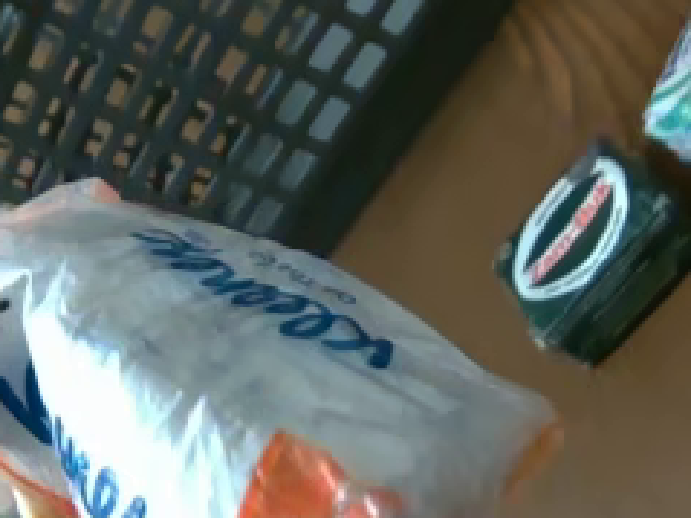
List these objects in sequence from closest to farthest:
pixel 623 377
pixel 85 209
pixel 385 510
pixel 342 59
1. pixel 385 510
2. pixel 85 209
3. pixel 623 377
4. pixel 342 59

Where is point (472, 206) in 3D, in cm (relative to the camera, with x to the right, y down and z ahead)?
(5.9, -2.5, 46.9)

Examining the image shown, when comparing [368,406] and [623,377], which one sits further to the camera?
[623,377]

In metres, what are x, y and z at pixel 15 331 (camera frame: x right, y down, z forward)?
(-0.033, 0.007, 0.089)

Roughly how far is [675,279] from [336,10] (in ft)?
0.842

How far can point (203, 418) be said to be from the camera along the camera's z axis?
0.070 meters

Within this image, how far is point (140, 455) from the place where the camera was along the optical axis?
72 millimetres

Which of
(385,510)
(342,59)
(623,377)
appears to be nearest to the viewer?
(385,510)

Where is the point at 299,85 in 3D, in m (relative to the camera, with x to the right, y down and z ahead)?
(-0.027, -0.096, 0.527)

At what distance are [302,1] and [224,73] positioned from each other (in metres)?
0.056

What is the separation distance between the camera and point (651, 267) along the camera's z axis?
0.318 meters

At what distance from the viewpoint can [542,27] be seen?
49.1 centimetres

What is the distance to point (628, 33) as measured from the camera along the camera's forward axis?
0.421 metres

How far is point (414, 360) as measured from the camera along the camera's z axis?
7.9cm

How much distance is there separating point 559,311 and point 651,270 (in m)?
0.031

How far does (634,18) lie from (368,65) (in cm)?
15.3

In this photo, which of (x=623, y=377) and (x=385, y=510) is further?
(x=623, y=377)

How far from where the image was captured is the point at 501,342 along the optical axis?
393mm

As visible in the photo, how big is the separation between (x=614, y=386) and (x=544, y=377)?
0.121 ft

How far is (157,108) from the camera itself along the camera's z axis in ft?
1.702

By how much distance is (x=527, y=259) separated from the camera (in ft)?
1.181
